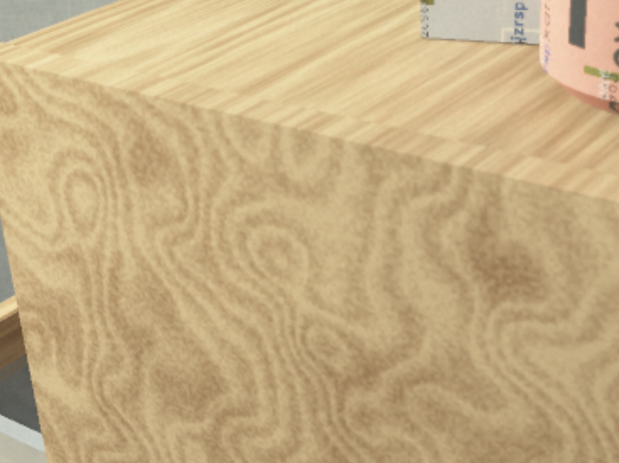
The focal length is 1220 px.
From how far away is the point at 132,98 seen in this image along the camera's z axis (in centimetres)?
33.9

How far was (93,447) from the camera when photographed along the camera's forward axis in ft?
1.390

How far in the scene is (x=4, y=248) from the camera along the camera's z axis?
131.2 cm

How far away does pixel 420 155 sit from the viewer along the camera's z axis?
288mm

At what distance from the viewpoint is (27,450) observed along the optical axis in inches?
19.43
